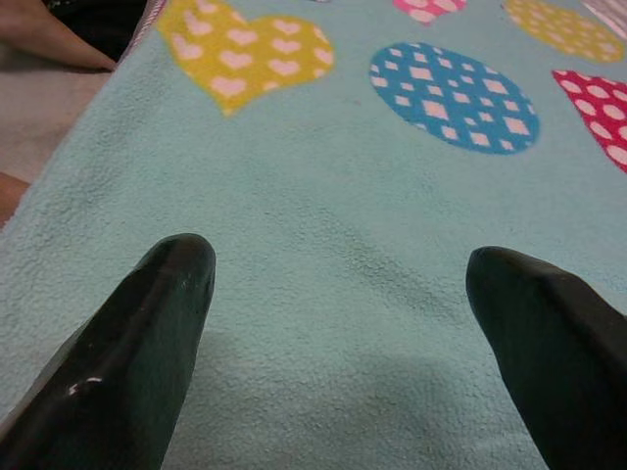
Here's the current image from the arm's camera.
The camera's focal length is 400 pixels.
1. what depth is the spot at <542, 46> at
Somewhere near 38.9cm.
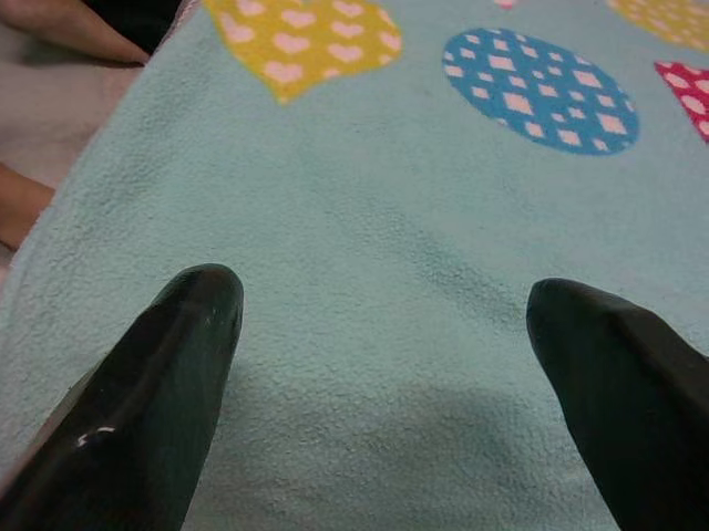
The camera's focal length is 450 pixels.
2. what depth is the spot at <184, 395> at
Somewhere near 6.8cm.
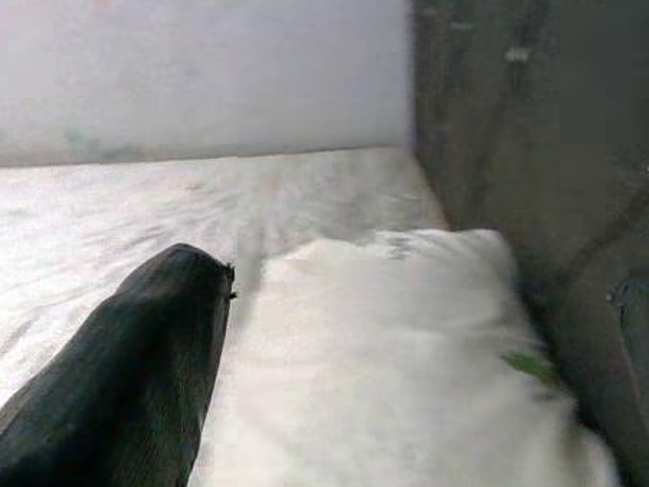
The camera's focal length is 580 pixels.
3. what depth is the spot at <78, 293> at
Somewhere near 91.4cm.
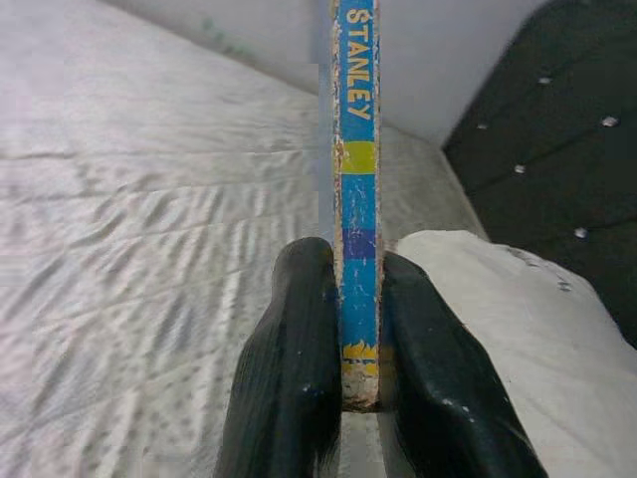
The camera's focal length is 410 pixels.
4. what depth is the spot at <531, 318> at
Somewhere near 51.8cm.
